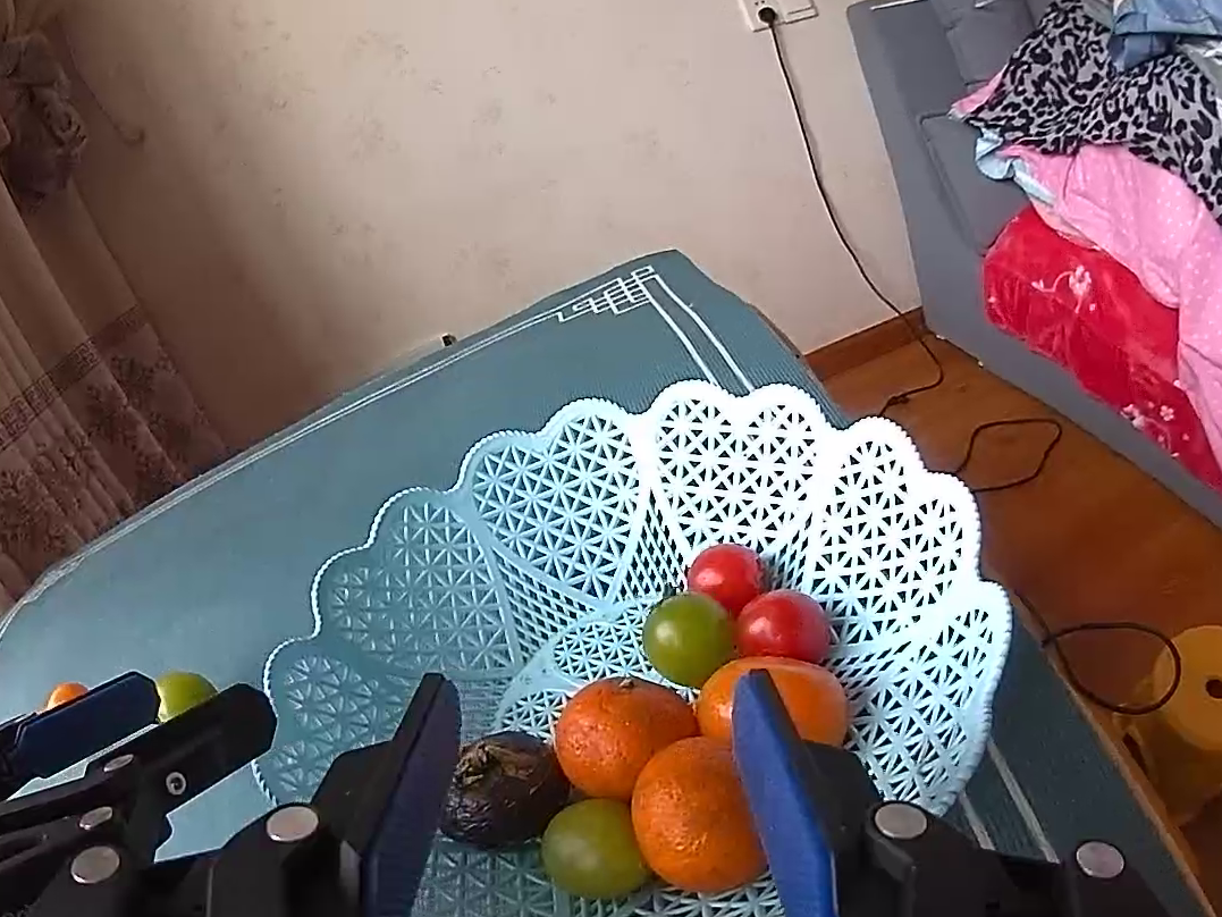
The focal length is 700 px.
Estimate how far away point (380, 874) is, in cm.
7.2
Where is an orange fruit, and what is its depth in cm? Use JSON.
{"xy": [612, 725], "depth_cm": 17.5}
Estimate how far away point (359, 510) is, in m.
0.41
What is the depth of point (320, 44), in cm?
110.6
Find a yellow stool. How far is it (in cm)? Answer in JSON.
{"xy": [1166, 741], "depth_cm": 59.3}
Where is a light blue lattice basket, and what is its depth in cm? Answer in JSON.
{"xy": [517, 582], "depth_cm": 26.7}
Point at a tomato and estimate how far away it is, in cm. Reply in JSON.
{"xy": [782, 623], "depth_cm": 19.7}
